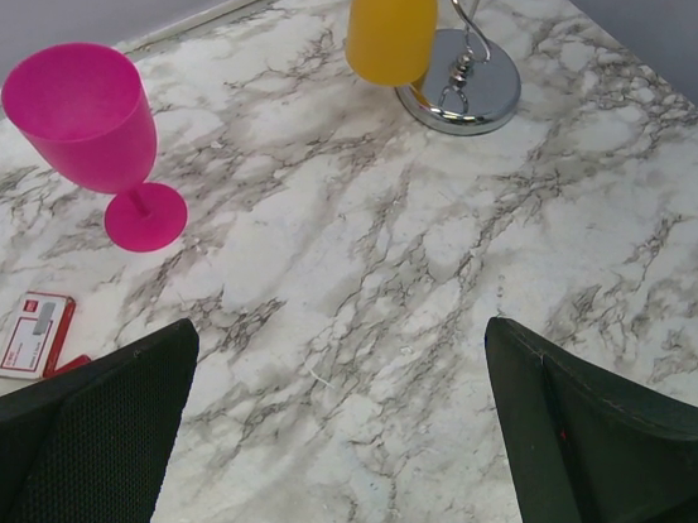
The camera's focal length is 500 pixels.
Give me the width of the small red-and-white box, please. [centimetres] Format: JSON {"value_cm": 3.9}
I'd like the real length of the small red-and-white box, please. [centimetres] Format: JSON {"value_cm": 6.8}
please estimate depth for the small red-and-white box
[centimetres] Format: JSON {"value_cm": 40.0}
